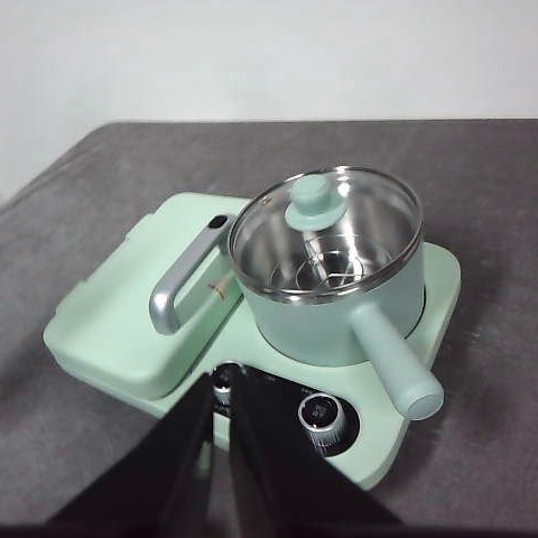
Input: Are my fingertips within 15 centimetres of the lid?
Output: nope
